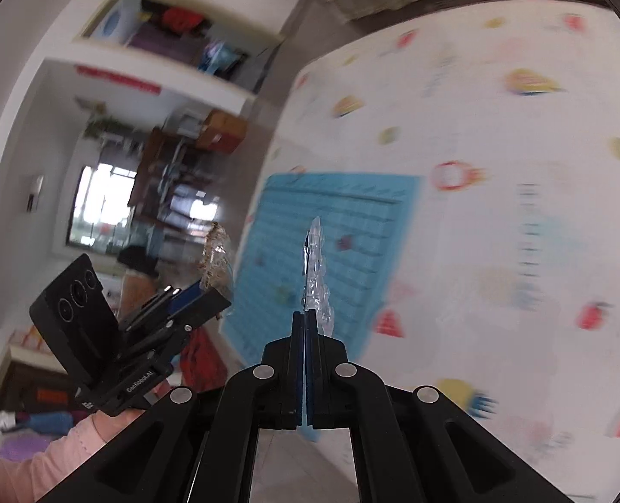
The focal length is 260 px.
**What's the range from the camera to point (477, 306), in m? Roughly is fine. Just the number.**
0.20

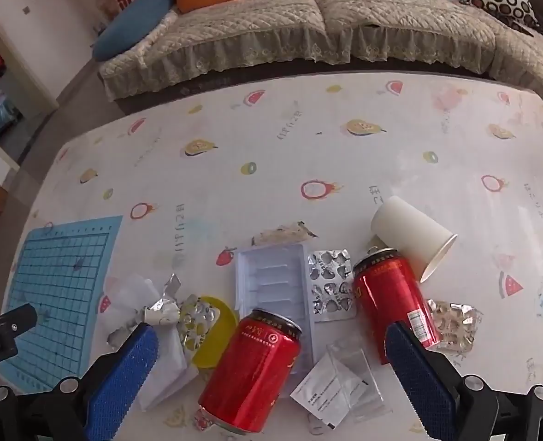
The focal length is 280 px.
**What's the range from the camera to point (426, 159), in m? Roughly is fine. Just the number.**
0.38

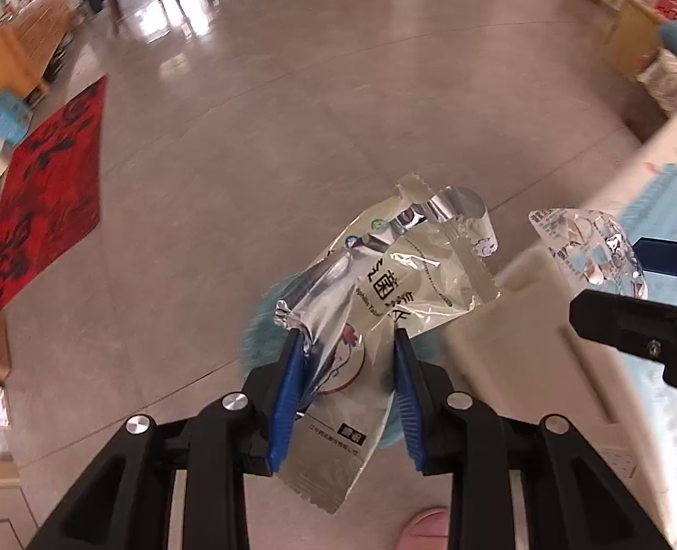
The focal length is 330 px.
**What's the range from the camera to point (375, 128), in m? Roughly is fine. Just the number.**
0.82

